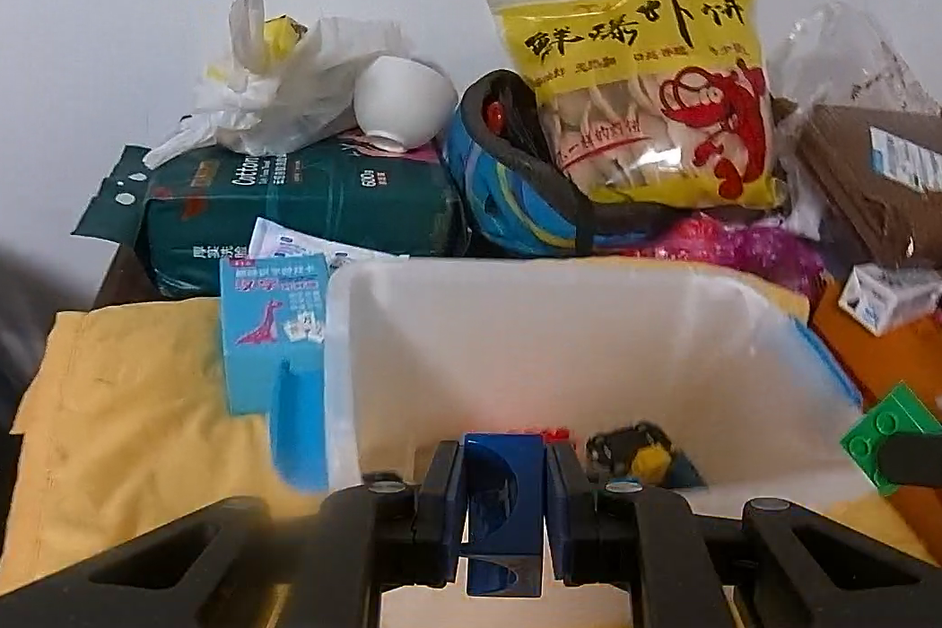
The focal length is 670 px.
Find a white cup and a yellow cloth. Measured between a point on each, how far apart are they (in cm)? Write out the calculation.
White cup: at (406, 105), depth ≈ 58.4 cm
Yellow cloth: at (146, 388), depth ≈ 40.4 cm
Gap across the image ≈ 28.2 cm
Depth gap = 58.4 − 40.4 = 18.0 cm
Total distance = √(gap across the image² + depth gap²) = √(28.2² + 18.0²) = 33.5 cm
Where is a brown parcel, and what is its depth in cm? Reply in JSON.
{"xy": [918, 181], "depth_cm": 54.6}
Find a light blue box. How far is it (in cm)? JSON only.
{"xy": [272, 334], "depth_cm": 42.3}
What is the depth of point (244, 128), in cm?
53.9
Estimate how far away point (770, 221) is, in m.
0.64
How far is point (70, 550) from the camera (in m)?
0.30
